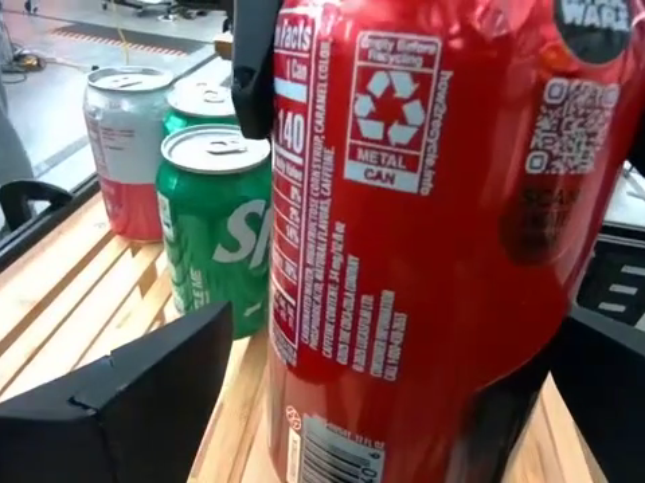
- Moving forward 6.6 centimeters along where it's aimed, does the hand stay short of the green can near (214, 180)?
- Yes
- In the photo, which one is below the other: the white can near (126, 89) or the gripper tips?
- The gripper tips appear below the white can near (126, 89) in the photo.
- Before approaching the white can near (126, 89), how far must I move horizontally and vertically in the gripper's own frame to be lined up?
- Move 15.5 centimeters left and 5.5 centimeters up.
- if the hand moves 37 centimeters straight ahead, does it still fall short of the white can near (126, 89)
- No
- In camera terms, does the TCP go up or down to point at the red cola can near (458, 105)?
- Direction: up.
